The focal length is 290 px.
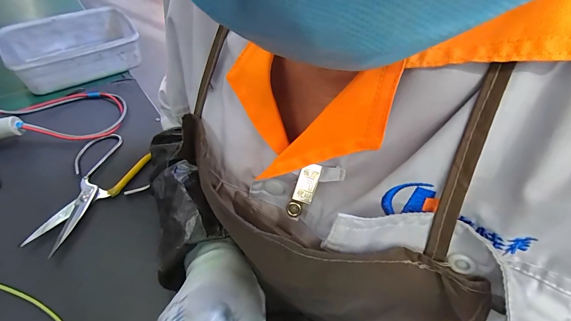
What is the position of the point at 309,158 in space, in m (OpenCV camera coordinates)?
(0.013, -0.001, 0.163)

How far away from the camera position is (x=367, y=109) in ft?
0.476

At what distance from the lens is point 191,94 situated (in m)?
0.240

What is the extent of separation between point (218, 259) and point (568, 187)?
209mm

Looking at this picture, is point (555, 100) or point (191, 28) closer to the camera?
point (555, 100)

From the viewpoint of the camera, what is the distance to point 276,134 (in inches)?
7.19

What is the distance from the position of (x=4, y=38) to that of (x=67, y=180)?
27.7 cm

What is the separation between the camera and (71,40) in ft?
1.938

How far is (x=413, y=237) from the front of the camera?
15.2cm

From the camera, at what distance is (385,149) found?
0.155 meters

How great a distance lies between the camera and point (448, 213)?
0.141 meters

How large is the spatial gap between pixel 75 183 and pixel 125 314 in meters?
0.311

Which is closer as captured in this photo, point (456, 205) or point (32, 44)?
point (456, 205)

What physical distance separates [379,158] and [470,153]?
0.041 meters

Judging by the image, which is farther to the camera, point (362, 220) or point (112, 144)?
point (112, 144)

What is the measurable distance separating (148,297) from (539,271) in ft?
1.098

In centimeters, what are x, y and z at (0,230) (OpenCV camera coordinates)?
(-42.6, 10.5, 40.9)

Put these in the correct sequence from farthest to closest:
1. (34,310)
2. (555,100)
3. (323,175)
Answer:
(34,310), (323,175), (555,100)

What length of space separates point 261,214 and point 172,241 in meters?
0.104

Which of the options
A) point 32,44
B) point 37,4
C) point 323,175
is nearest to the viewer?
point 323,175

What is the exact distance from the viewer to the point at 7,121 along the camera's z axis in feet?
1.327

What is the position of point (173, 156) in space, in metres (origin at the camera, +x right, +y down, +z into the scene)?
(-0.124, -0.004, 0.317)

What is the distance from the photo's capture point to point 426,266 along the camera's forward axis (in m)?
0.151
